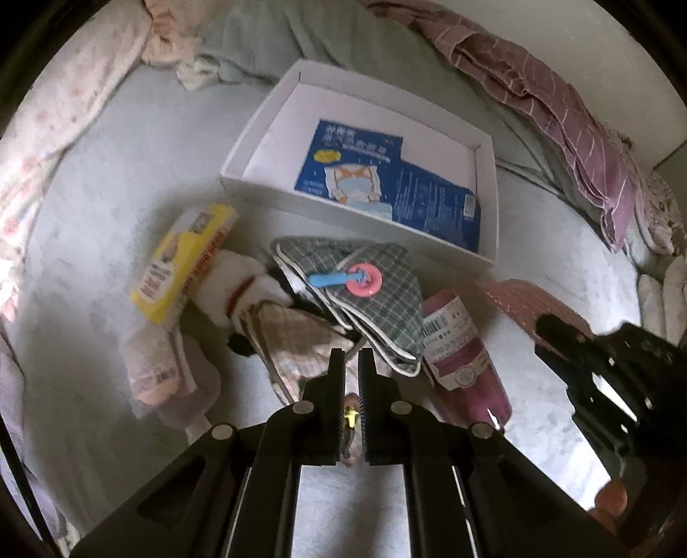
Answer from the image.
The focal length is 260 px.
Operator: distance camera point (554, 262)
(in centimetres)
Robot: Roughly 30.8 cm from the viewpoint.
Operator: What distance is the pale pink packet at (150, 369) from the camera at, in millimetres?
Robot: 149 mm, roughly.
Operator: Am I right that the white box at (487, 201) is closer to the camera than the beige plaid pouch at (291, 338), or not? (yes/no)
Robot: no
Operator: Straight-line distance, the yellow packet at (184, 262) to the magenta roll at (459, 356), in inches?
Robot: About 8.3 in apart.
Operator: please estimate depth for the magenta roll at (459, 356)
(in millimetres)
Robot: The magenta roll at (459, 356) sits about 182 mm away.
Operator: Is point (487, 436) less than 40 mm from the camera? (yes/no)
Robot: no
